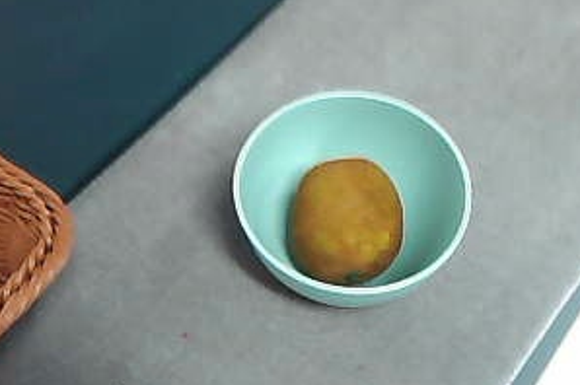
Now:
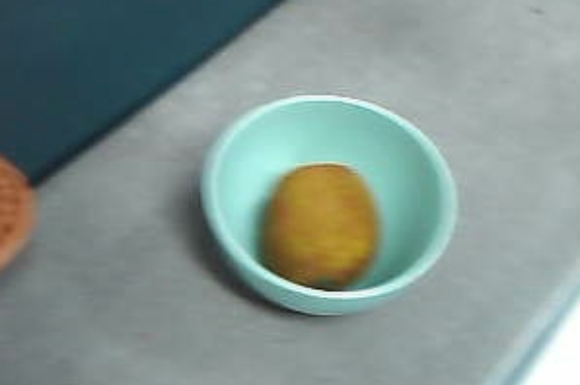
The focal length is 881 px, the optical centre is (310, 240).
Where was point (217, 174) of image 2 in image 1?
[244, 175]
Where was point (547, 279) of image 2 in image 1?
[570, 251]
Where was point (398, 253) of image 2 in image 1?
[420, 244]
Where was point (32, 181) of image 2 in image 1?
[67, 198]
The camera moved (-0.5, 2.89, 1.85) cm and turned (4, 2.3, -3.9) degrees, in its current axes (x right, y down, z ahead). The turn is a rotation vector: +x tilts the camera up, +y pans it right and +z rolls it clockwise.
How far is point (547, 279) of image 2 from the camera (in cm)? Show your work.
Same point in image 1: (570, 251)
Lens distortion: small
Corrected for the turn = (570, 251) rotated by (-4, -2.3, 3.9) degrees = (530, 329)
Parallax in y = 329 - 279 = 50 px
Pixels from centre = 329 - 240 = 89 px
Depth = (focal length · move down - pixels from centre · move ahead) / parallax = (881 · 2.89 - 89 · 1.85) / 50 = (2546.09 - 164.65) / 50 = 2381.44 / 50 = 47.6 cm
